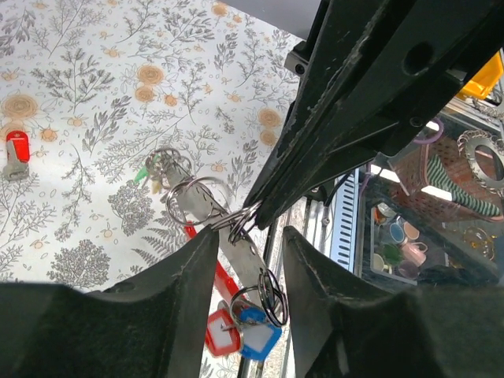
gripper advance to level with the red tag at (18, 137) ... 21.6 cm.
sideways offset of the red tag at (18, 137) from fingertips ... Left 29.0 cm.
